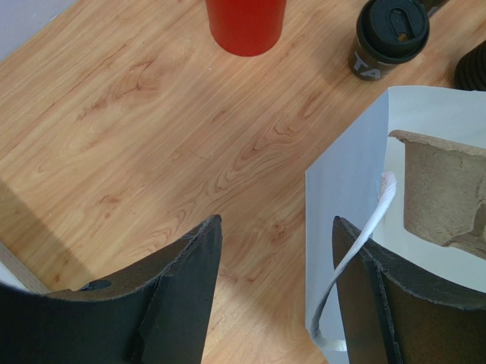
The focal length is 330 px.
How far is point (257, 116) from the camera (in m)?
0.461
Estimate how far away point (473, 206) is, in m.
0.128
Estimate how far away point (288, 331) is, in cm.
42.5
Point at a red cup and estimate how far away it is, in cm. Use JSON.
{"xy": [245, 20], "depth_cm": 39.2}
